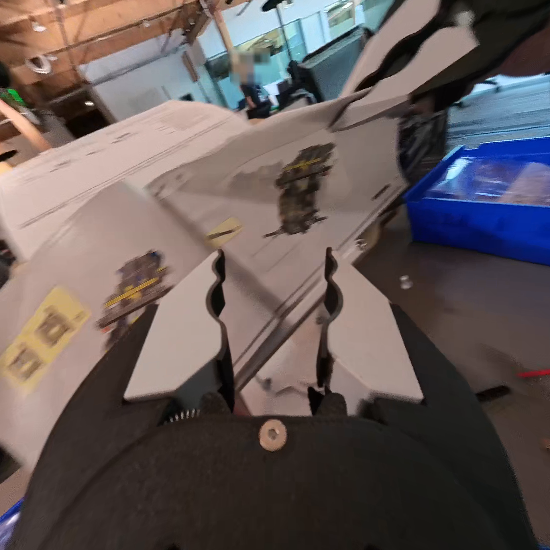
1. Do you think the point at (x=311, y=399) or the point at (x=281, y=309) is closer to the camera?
The point at (x=281, y=309)
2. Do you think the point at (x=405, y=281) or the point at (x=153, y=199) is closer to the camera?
The point at (x=153, y=199)
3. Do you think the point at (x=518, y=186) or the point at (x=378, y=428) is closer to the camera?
The point at (x=378, y=428)
